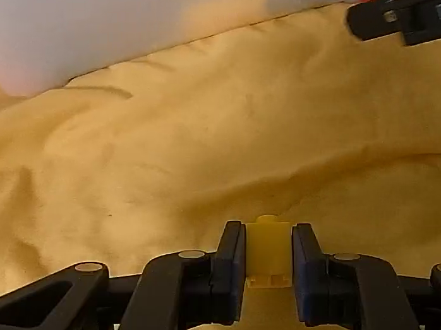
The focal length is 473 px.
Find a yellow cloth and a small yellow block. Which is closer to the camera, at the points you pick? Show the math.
Yellow cloth: at (78, 185), depth ≈ 18.7 cm
Small yellow block: at (266, 248), depth ≈ 13.2 cm
Depths: 13.2 < 18.7
Closer to the camera: small yellow block
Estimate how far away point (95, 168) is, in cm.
19.3
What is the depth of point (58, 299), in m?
0.085
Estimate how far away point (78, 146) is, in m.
0.195
